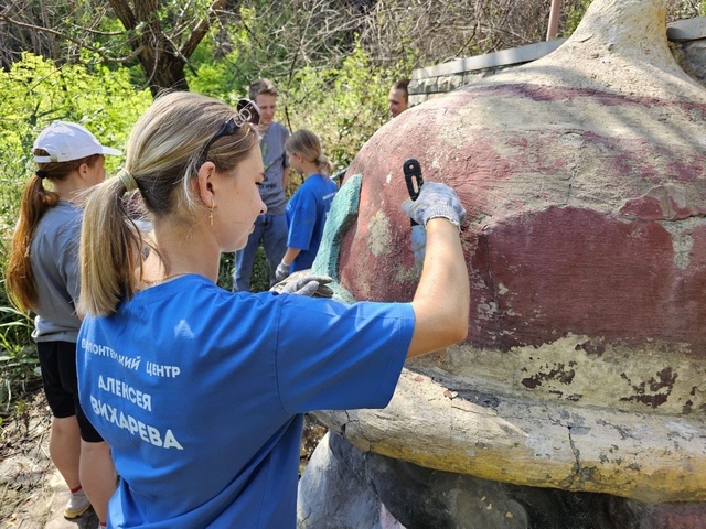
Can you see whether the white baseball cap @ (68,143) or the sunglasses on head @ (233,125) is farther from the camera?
the white baseball cap
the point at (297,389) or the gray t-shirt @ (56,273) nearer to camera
the point at (297,389)
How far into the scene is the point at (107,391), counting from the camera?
1.94 m
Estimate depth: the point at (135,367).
1.86 m
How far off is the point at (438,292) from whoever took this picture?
1.81 m
